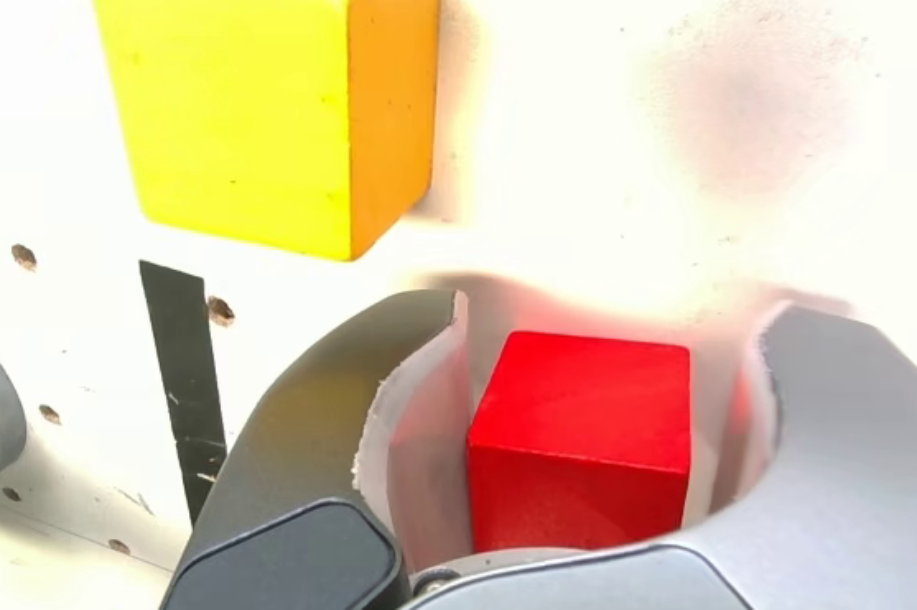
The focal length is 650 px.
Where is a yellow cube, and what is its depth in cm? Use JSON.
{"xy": [274, 83], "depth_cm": 9.1}
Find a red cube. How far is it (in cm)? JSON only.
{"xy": [581, 449], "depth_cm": 11.5}
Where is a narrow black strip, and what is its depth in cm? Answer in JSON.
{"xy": [175, 296], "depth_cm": 17.6}
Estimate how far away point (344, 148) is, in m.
0.093
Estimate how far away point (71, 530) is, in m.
0.269
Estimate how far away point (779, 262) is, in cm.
12.4
